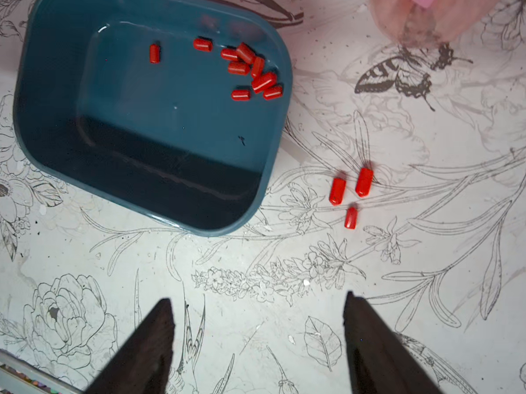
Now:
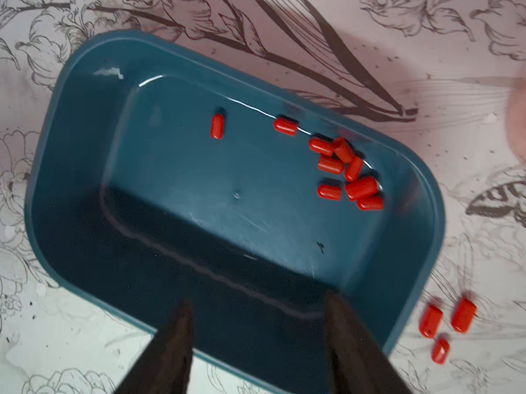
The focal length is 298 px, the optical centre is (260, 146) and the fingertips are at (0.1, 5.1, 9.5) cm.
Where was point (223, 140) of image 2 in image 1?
[160, 64]
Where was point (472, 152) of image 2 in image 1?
[352, 39]
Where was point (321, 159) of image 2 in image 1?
[230, 64]
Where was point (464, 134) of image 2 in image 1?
[343, 26]
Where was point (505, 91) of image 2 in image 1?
out of view
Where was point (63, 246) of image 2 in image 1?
[54, 161]
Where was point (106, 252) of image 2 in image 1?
[90, 168]
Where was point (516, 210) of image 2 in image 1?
[397, 82]
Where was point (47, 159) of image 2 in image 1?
[26, 84]
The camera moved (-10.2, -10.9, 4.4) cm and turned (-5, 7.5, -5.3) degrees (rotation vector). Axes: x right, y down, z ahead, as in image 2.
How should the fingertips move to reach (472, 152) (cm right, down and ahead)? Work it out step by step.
Same point in image 1: (352, 39)
Lens distortion: small
Corrected for the turn = (352, 39) rotated by (5, -7.5, 5.3) degrees = (324, 20)
Disparity in x = 324 − 472 = -148 px
Pixels from centre = 324 − 260 = 64 px
Depth = (focal length × move right − pixels from centre × move ahead) ÷ disparity = (298 × (-10.2) − 64 × 4.4) ÷ (-148) = (-3039.6 − 281.6) ÷ (-148) = -3321.2 ÷ (-148) = 22.4 cm
Right of the camera = (x − centre x) × depth ÷ focal length = (472 − 260) × 22.4 ÷ 298 = 15.9 cm
Down from the camera = (y − centre y) × depth ÷ focal length = (152 − 146) × 22.4 ÷ 298 = 0.5 cm
From the fingertips = (right, down, depth) − fingertips = (15.9, 0.5, 22.4) − (0.1, 5.1, 9.5) = (15.8, -4.6, 12.9) cm
Between the fingers? no
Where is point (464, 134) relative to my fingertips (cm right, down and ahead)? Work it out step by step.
Same point in image 1: (343, 26)
Lens distortion: small
Corrected for the turn = (343, 26) rotated by (5, -7.5, 5.3) degrees = (316, 5)
Disparity in x = 316 − 464 = -148 px
Pixels from centre = 316 − 260 = 56 px
Depth = (focal length × move right − pixels from centre × move ahead) ÷ disparity = (298 × (-10.2) − 56 × 4.4) ÷ (-148) = (-3039.6 − 246.4) ÷ (-148) = -3286 ÷ (-148) = 22.2 cm
Right of the camera = (x − centre x) × depth ÷ focal length = (464 − 260) × 22.2 ÷ 298 = 15.2 cm
Down from the camera = (y − centre y) × depth ÷ focal length = (134 − 146) × 22.2 ÷ 298 = -0.9 cm
From the fingertips = (right, down, depth) − fingertips = (15.2, -0.9, 22.2) − (0.1, 5.1, 9.5) = (15.1, -6.0, 12.7) cm
Between the fingers? no
